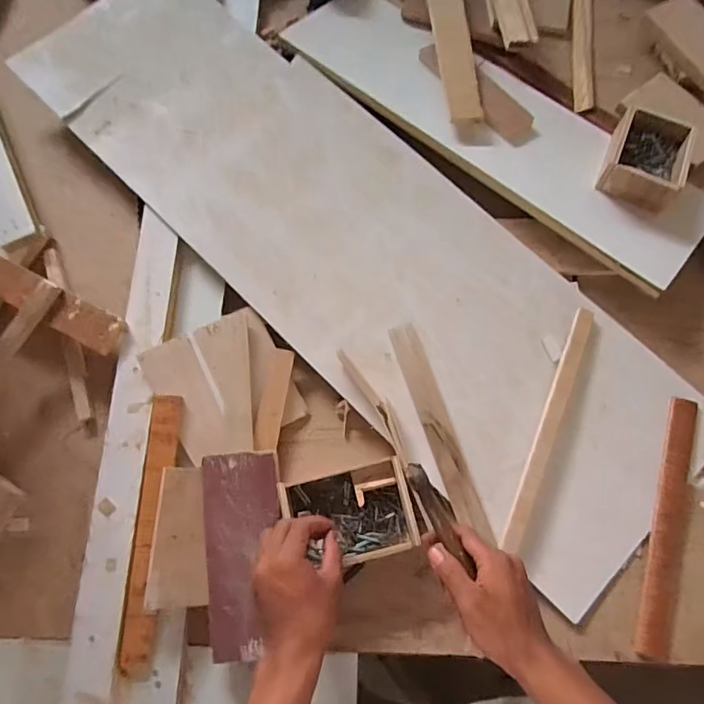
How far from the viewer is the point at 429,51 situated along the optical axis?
732 millimetres

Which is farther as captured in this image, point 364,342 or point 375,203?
point 375,203

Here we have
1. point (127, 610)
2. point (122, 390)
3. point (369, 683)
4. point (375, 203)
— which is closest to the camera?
point (127, 610)

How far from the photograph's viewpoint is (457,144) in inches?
26.90

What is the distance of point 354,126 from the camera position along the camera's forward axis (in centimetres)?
70.8

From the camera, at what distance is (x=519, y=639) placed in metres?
0.390

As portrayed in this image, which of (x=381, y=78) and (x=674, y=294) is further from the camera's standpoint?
(x=381, y=78)

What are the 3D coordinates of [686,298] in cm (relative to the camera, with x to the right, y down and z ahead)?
(44.6, -7.1, 63.5)

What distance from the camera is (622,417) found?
22.91 inches

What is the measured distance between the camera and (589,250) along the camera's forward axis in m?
0.627

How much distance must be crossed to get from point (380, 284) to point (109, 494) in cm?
41.9

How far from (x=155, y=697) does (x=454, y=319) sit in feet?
1.828

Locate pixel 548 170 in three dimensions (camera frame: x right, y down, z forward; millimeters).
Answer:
(269, -247, 666)

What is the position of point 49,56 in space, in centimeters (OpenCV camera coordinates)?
(-44.7, -43.7, 76.7)

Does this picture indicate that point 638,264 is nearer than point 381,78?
Yes

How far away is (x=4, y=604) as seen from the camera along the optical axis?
596 mm

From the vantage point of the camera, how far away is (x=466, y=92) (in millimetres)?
685

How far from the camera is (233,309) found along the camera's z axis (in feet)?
2.152

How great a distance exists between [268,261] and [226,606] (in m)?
0.419

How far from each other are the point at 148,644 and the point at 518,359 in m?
0.547

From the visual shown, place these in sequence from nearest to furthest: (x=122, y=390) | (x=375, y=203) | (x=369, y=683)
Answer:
(x=122, y=390), (x=375, y=203), (x=369, y=683)

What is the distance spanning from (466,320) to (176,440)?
39.3 cm

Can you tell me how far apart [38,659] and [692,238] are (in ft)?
3.094
